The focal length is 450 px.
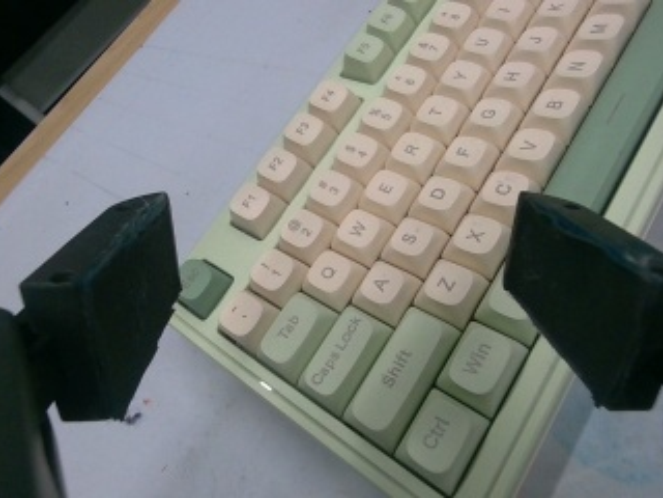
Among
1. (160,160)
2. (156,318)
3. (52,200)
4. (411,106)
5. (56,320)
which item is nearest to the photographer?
(56,320)

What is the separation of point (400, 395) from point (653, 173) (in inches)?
4.14

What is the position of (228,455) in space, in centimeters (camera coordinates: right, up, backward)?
(-3.9, -7.9, -17.0)

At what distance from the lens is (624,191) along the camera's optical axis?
142mm

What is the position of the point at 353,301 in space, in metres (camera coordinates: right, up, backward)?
(0.007, -0.018, -0.153)

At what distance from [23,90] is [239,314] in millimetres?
1592

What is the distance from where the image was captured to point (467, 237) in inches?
5.70

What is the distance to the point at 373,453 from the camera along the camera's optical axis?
130mm

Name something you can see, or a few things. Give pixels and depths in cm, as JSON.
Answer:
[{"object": "keyboard", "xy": [419, 156], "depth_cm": 16.6}]

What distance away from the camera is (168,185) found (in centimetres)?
26.5

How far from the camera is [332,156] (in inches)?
7.26

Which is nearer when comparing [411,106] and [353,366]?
[353,366]

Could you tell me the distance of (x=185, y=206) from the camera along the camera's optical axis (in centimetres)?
25.1

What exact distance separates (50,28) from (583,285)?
1724 mm

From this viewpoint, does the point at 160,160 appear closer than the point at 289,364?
No

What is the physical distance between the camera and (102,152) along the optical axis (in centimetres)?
31.1

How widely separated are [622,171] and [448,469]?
10.8 cm

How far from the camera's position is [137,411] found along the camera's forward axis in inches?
7.67
